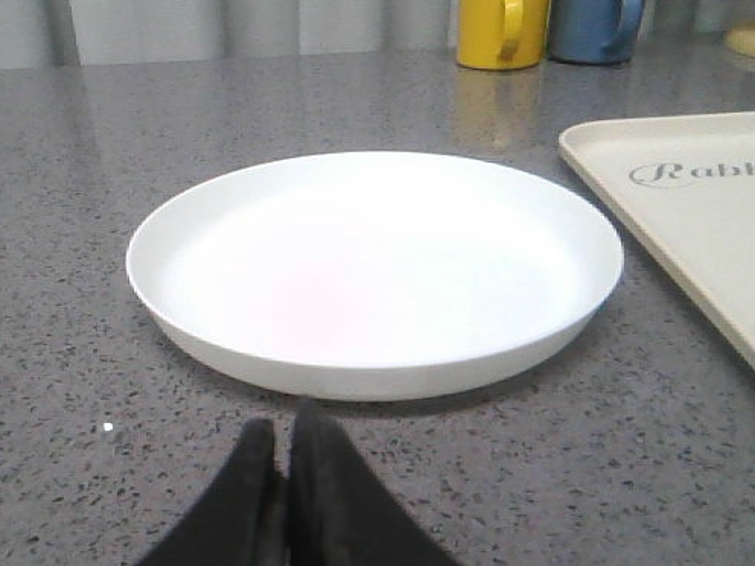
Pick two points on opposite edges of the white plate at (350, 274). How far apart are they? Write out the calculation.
Real span ≈ 17.0 cm
Opposite edges: (128, 276), (618, 276)
Apparent span = 618 − 128 = 490 px
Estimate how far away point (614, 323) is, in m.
0.263
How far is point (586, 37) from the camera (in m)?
0.578
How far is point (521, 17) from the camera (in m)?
0.555
